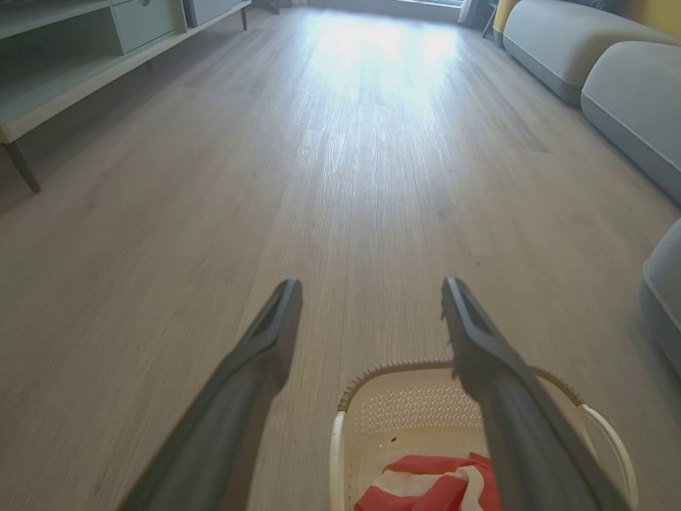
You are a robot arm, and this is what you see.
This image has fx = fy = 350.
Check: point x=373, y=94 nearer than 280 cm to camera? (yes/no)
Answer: Yes.
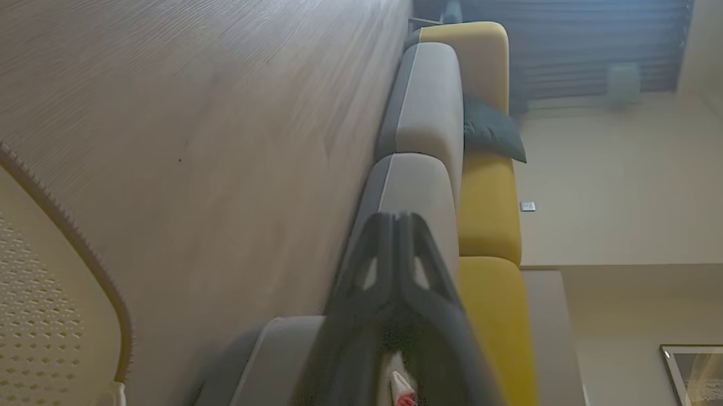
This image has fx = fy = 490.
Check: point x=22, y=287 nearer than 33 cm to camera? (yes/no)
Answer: No.
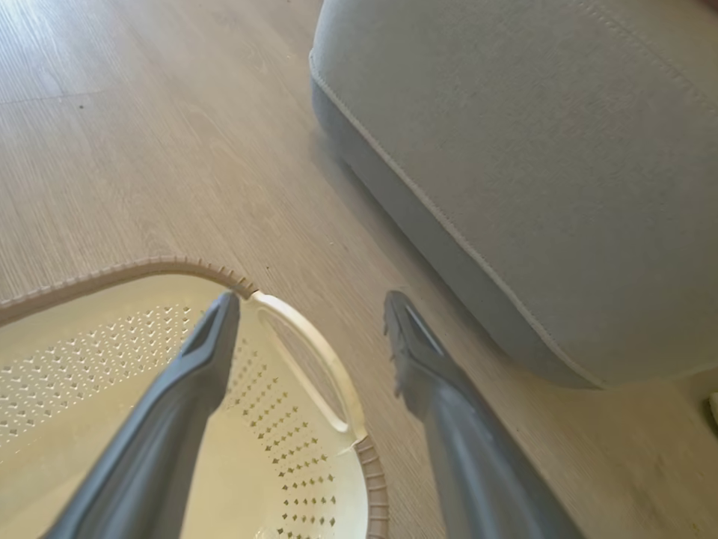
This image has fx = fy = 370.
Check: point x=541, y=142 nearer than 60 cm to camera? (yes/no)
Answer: Yes.
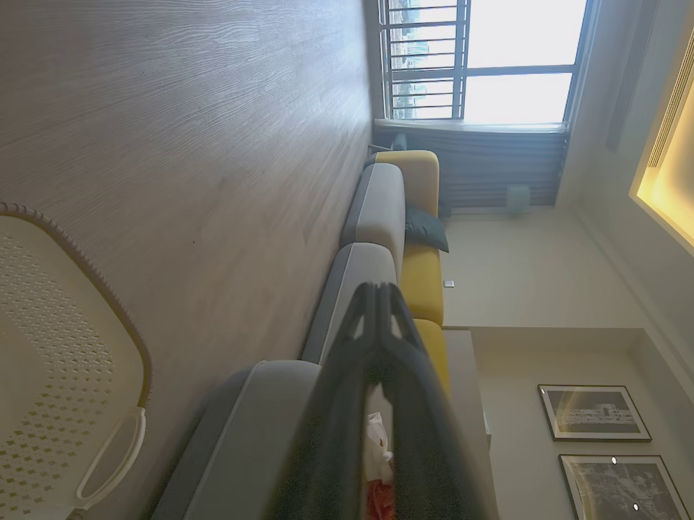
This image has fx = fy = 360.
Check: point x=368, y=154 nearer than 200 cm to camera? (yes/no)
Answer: No.
